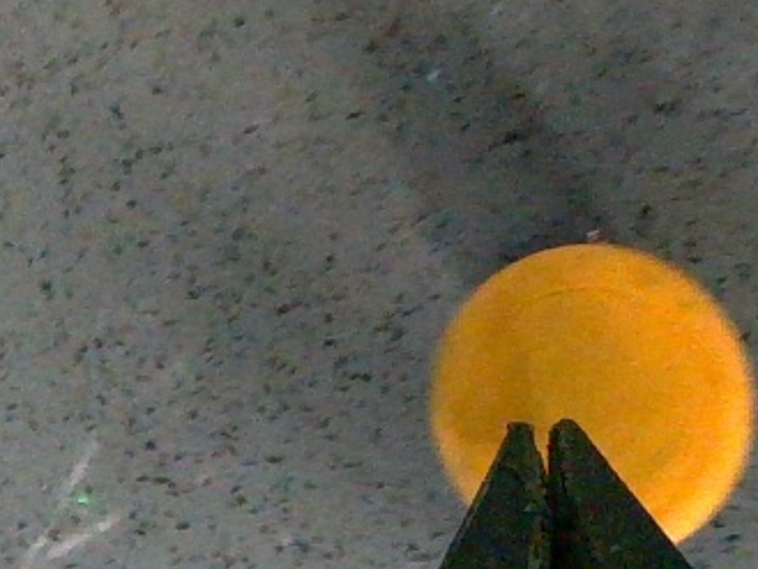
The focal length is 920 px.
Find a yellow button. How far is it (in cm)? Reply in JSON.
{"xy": [595, 335], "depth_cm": 10.9}
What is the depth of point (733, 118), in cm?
17.7
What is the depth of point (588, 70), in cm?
18.2
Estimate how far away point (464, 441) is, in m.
0.111
